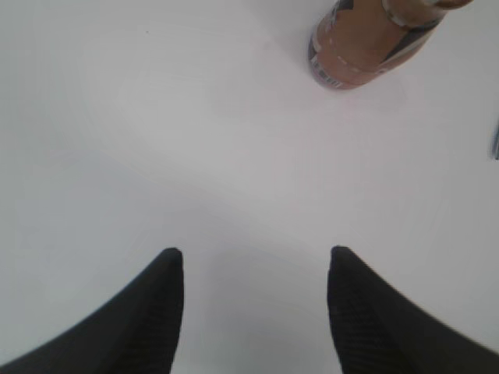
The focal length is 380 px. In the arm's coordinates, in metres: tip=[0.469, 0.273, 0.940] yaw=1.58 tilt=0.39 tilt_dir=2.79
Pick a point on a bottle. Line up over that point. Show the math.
Bottle: at (364, 38)
Going straight down, the gripper lands at: (222, 215)
Gap right in the picture ≈ 0.073 m
Gap up in the picture ≈ 0.107 m
Picture right, in the arm's axes = (cos(yaw), sin(yaw)) = (cos(1.58), sin(1.58)) = (-0.009, 1.000)
Picture up, in the arm's axes = (-sin(yaw), cos(yaw)) = (-1.000, -0.009)
Move = gap right · picture right + gap up · picture up = 0.073 · (-0.009, 1.000) + 0.107 · (-1.000, -0.009) = (-0.108, 0.072) m
Goal = tip + move = (0.469, 0.273) + (-0.108, 0.072) = (0.361, 0.345) m
Distance to move = √((-0.108)² + 0.072²) = 0.130 m
Lined up to begin with (within 0.02 m)? 0.130 ≥ 0.02, so no
